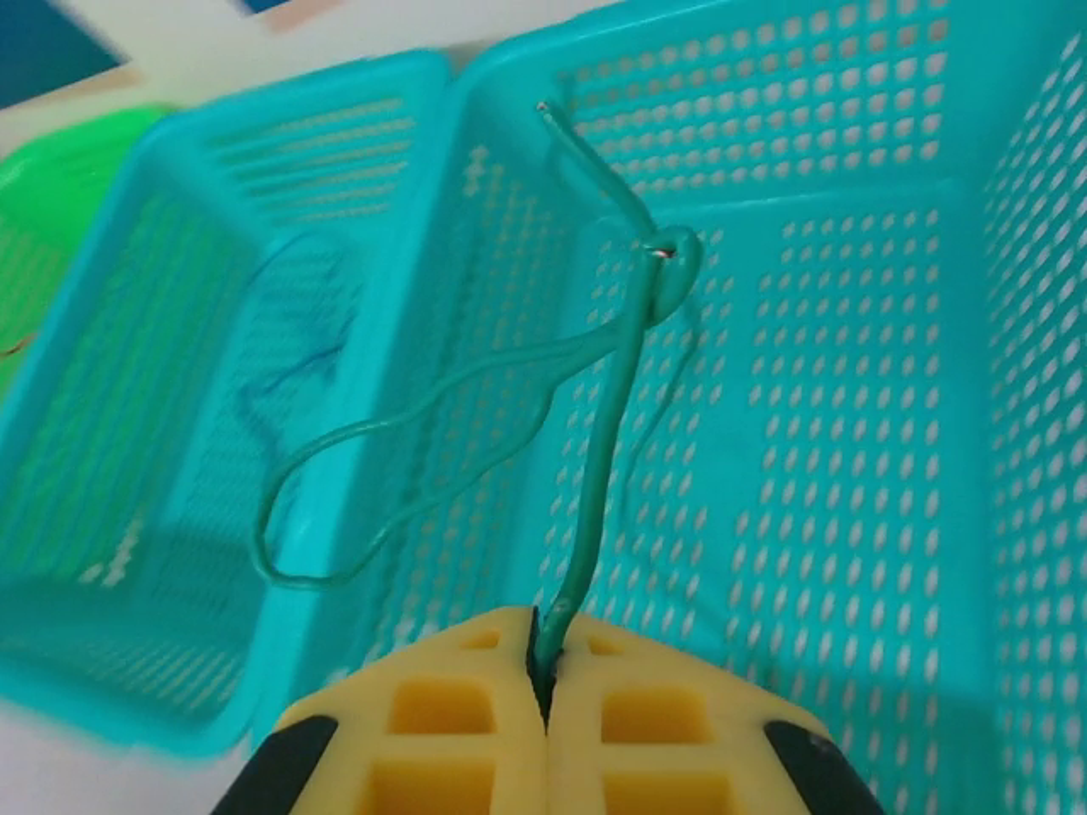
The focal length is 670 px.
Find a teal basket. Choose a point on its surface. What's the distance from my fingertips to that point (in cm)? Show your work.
Where the fingertips would meet: at (549, 646), depth ≈ 9.4 cm
Teal basket: at (187, 357), depth ≈ 46.0 cm
Forward = object depth - fingertip depth = 46.0 - 9.4 = 36.6 cm
Right of the fingertips ≈ -24.6 cm
Down from the fingertips ≈ -6.8 cm
Total distance = sqrt(forward^2 + right^2 + down^2) = sqrt(36.6^2 + (-24.6)^2 + (-6.8)^2) = 44.6 cm
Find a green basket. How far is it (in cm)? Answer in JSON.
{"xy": [55, 179], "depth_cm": 57.9}
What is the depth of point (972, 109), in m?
0.272
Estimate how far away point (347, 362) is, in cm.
28.1
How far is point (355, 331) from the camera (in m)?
0.287
